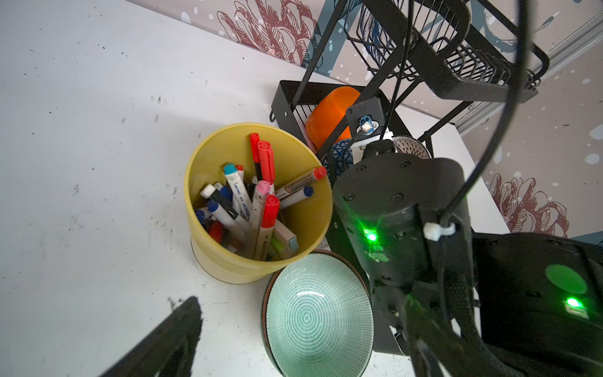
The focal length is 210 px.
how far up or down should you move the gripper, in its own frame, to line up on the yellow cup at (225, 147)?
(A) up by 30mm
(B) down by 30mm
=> A
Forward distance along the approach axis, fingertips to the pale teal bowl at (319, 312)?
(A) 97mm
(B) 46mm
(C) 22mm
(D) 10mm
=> A
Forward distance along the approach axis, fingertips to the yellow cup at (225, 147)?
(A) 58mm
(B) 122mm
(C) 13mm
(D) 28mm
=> B
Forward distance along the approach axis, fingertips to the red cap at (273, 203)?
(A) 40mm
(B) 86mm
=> B
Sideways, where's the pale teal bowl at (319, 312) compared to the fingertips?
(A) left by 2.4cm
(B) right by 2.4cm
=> B
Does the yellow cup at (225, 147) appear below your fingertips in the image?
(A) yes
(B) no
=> B
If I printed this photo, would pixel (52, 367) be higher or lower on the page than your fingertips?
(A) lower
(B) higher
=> A
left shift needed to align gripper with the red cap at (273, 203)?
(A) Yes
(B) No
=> A
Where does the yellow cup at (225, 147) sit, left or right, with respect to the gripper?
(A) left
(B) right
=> A
